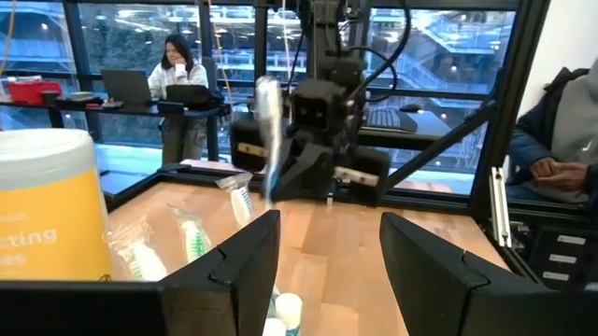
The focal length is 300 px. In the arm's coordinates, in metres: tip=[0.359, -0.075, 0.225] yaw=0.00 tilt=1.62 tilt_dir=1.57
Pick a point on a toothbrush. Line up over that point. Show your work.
Toothbrush: pixel (268, 98)
Spot straight below the gripper: below the image
Offset right in the image ≈ -0.040 m
Offset up in the image ≈ 0.157 m
Image right, in the arm's axes = (cos(yaw), sin(yaw)) = (cos(0.00), sin(0.00)) = (1.000, 0.000)
Image up, in the arm's axes = (-sin(yaw), cos(yaw)) = (0.000, 1.000)
Move = offset right * image right + offset up * image up = -0.040 * (1.000, 0.000) + 0.157 * (0.000, 1.000) = (-0.040, 0.157) m
Target = tip + move = (0.359, -0.075) + (-0.040, 0.157) = (0.319, 0.082) m
Distance to move = sqrt((-0.040)^2 + 0.157^2) = 0.162 m
Lined up before moving (within 0.02 m)? 0.162 >= 0.02, so no
